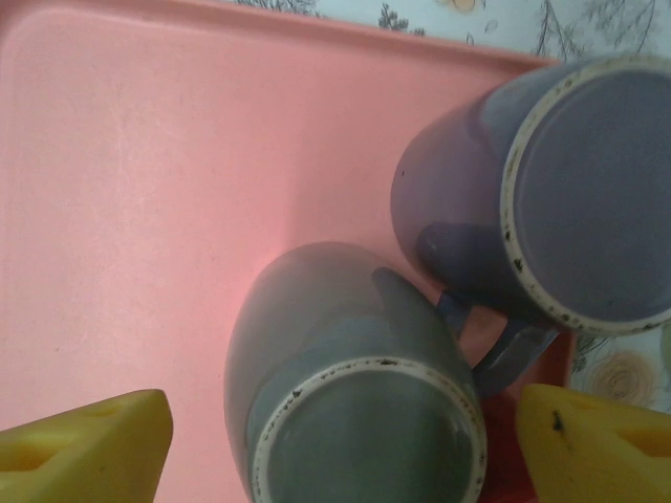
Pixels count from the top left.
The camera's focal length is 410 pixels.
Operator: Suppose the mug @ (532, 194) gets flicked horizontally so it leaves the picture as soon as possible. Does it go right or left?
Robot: Right.
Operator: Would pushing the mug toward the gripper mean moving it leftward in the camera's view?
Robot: Yes.
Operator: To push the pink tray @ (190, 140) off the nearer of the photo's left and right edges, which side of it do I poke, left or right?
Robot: Right.
